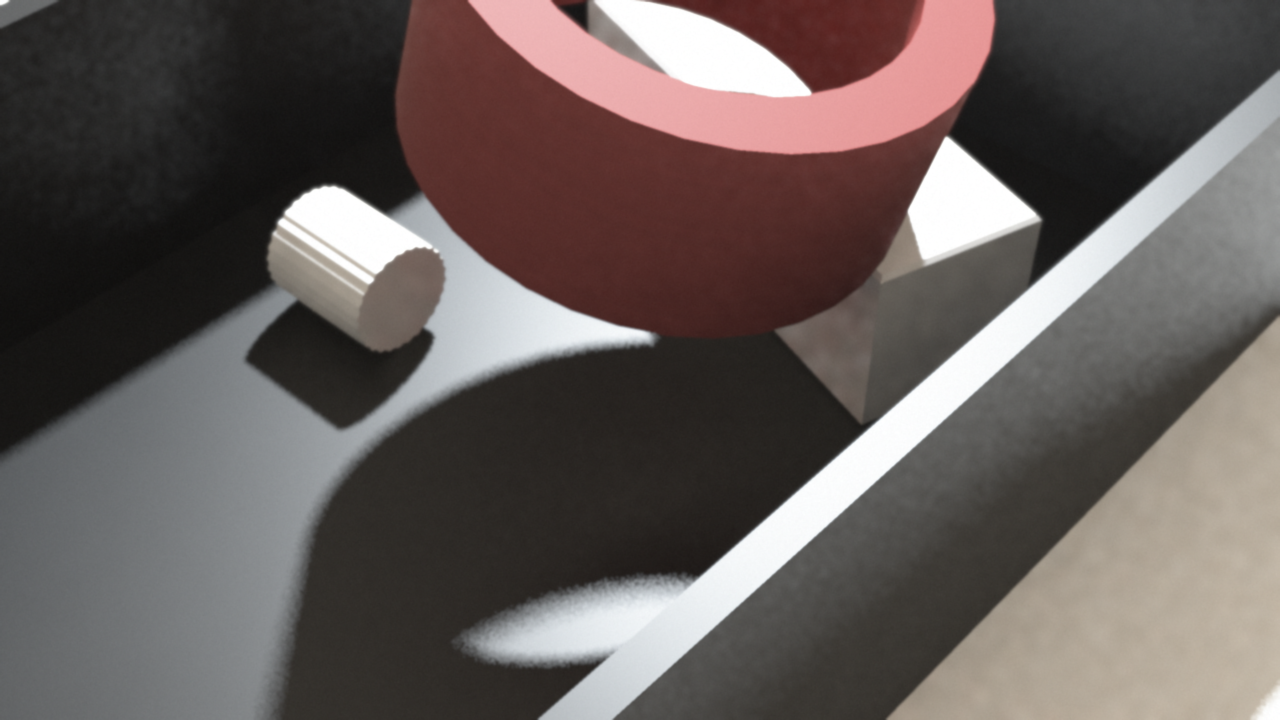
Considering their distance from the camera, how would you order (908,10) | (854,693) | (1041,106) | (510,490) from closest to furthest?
(854,693) < (908,10) < (510,490) < (1041,106)

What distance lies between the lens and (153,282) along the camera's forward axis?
40.7 centimetres

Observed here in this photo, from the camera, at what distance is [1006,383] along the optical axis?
291 millimetres

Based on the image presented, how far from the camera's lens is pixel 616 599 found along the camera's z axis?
34.3 cm

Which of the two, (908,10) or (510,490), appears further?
(510,490)

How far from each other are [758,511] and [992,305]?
2.55 inches

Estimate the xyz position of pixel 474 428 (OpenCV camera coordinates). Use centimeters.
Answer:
(-3.4, 1.4, 37.5)

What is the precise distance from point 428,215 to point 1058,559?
6.44 inches

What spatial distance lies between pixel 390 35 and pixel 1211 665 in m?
0.232

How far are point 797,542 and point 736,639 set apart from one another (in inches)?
0.63

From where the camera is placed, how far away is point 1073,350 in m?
0.309

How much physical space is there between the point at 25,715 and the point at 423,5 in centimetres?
14.2

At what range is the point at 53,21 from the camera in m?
0.359

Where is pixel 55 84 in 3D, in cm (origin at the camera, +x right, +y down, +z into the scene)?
(-11.6, -5.5, 36.7)

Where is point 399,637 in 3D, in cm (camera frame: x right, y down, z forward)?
(-4.4, 5.1, 33.6)

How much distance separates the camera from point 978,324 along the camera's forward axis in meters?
0.375

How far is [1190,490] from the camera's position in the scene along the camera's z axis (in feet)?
1.212

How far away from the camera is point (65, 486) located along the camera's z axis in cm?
36.2

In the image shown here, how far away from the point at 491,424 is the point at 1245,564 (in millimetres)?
151

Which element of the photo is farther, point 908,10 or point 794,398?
point 794,398

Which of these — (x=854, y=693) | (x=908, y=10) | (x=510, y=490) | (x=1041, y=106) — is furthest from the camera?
(x=1041, y=106)

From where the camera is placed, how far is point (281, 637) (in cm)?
33.6

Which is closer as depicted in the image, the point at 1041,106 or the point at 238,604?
the point at 238,604
